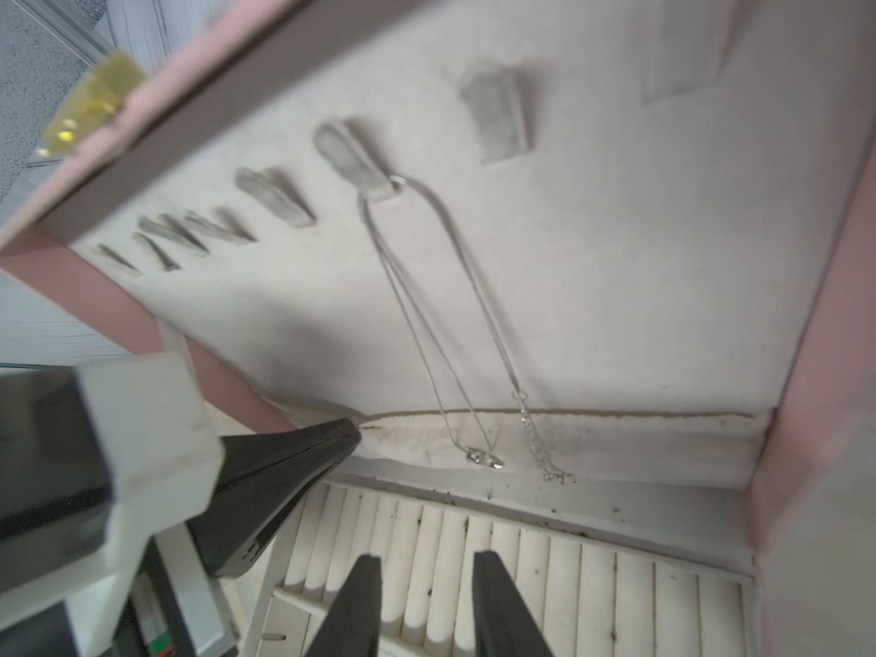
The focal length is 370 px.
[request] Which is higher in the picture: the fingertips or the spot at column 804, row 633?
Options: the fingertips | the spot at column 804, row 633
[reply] the fingertips
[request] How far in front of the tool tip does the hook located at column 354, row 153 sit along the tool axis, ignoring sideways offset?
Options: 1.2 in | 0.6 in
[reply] 0.6 in
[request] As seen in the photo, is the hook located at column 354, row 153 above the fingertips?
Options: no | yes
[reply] yes
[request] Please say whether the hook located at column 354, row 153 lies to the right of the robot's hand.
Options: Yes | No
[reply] No
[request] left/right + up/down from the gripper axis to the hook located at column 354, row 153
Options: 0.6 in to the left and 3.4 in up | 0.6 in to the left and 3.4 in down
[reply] 0.6 in to the left and 3.4 in up
